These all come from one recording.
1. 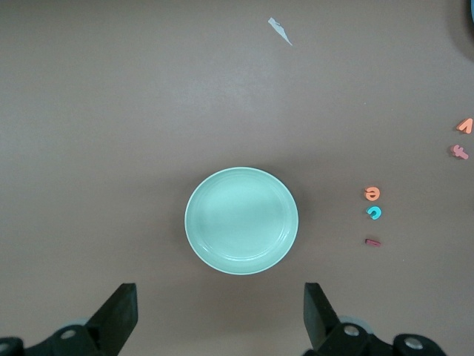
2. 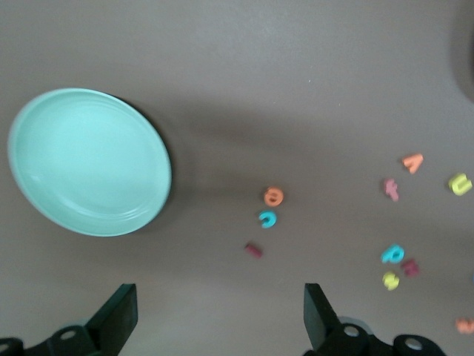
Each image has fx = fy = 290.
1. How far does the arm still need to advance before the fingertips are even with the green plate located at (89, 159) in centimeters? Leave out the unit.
22.3
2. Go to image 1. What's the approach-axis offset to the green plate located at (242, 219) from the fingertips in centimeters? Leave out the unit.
35.4
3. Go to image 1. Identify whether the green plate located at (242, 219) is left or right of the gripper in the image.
right
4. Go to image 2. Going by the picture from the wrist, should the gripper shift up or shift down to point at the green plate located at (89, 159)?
up
